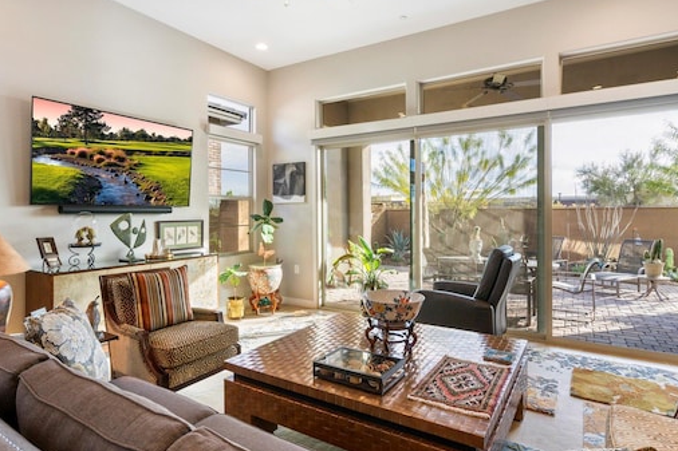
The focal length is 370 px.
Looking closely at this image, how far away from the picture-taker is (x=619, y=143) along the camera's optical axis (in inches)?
137

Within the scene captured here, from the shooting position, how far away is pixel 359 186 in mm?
4951

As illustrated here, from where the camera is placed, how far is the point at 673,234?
11.0 ft

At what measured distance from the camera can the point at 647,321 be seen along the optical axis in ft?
11.6

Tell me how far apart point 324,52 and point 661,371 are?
4.79 metres

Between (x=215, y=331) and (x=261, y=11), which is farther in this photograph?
(x=261, y=11)

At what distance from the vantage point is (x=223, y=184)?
495 cm

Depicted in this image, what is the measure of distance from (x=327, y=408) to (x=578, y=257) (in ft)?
10.4

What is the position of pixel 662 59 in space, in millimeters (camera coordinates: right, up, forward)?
(2902, 1497, 3294)

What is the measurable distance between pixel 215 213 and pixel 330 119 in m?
2.01

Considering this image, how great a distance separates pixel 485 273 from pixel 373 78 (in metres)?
2.80

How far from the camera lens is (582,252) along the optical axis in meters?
3.69

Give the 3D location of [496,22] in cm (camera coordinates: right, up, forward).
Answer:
(167, 217, 387)

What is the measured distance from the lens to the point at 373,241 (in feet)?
15.9

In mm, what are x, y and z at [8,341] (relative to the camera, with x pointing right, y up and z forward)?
(-1096, -383, 1252)

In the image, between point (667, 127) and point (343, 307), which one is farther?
point (343, 307)

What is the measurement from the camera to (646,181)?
11.2 feet

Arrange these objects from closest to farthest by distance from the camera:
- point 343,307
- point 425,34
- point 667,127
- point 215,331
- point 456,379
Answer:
point 456,379, point 215,331, point 667,127, point 425,34, point 343,307

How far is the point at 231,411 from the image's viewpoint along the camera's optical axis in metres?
1.99

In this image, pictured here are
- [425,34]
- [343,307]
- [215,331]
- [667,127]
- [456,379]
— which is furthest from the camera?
[343,307]

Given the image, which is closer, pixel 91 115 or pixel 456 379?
pixel 456 379

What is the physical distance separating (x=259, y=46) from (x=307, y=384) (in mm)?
4221

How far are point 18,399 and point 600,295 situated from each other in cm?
434
